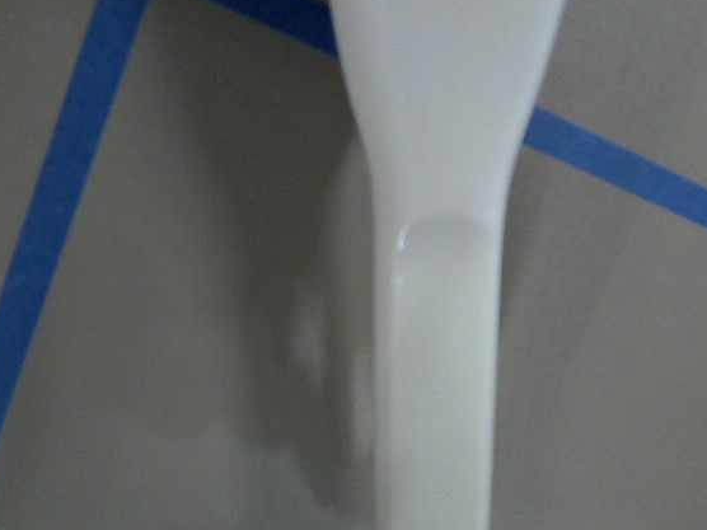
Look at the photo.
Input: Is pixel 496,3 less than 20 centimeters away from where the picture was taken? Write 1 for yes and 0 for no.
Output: 1
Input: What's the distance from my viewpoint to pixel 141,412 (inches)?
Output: 6.2 inches
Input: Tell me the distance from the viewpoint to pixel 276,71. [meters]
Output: 0.141 meters
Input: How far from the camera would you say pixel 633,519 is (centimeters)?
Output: 18.8 centimeters
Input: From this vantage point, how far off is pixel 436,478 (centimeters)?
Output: 11.3 centimeters
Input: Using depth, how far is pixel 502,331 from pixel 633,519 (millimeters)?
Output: 82 millimeters
